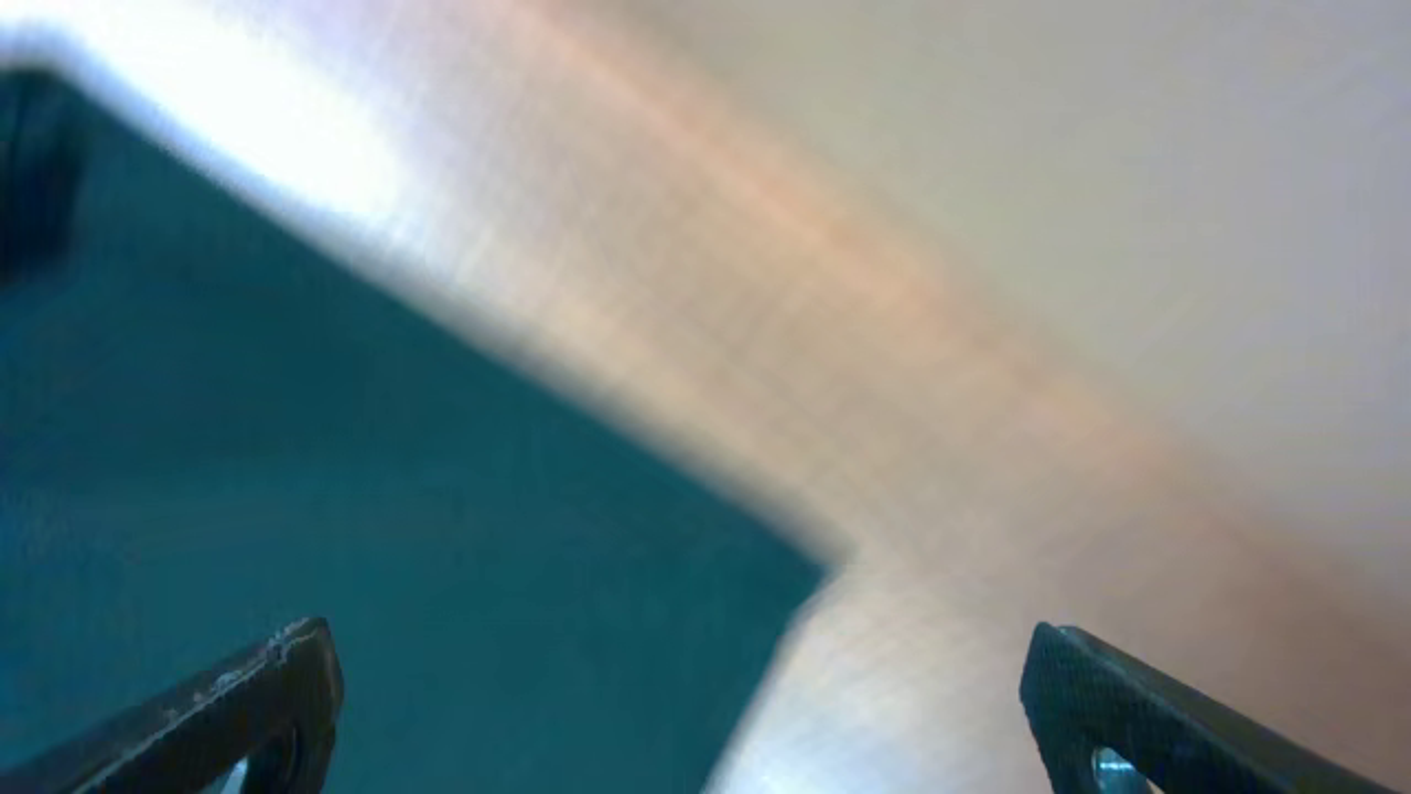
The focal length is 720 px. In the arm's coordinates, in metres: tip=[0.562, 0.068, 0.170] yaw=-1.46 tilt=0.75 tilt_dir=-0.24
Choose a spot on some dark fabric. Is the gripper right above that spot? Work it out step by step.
Dark fabric: pixel (281, 462)
Where the gripper would land: (554, 612)
Error right in the picture: about -0.095 m
Error up in the picture: about 0.051 m
Picture right, in the arm's axes = (cos(yaw), sin(yaw)) = (cos(-1.46), sin(-1.46)) = (0.111, -0.994)
Picture up, in the arm's axes = (-sin(yaw), cos(yaw)) = (0.994, 0.111)
Move = error right * picture right + error up * picture up = -0.095 * (0.111, -0.994) + 0.051 * (0.994, 0.111) = (0.040, 0.100) m
Target = tip + move = (0.562, 0.068) + (0.040, 0.100) = (0.602, 0.168) m
Distance to move = sqrt(0.040^2 + 0.100^2) = 0.108 m
Lined up (within 0.02 m)? 0.108 >= 0.02, so no
